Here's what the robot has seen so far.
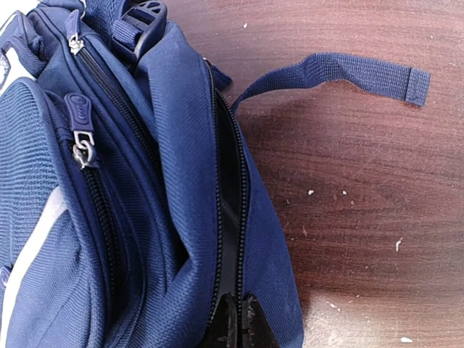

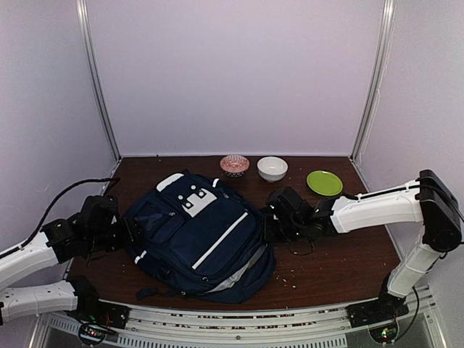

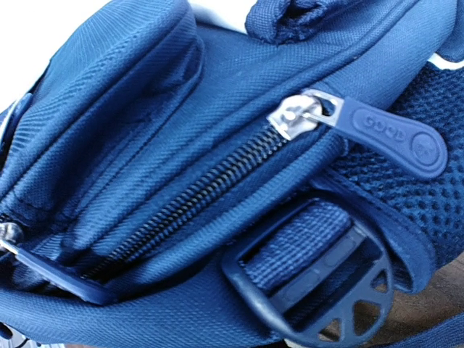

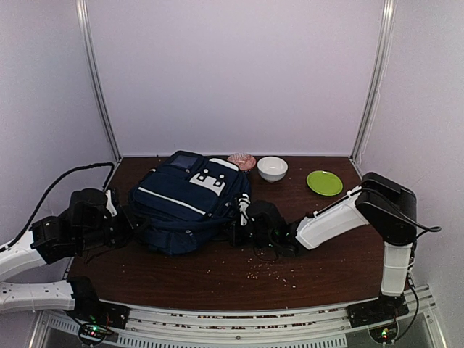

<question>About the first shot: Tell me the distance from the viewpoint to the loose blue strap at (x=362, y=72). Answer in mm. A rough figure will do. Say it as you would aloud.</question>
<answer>one hundred forty-one millimetres</answer>
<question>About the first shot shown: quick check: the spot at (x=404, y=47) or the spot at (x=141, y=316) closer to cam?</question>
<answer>the spot at (x=141, y=316)</answer>
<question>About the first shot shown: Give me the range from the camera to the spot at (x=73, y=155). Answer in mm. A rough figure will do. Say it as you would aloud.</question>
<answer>seventy-seven millimetres</answer>
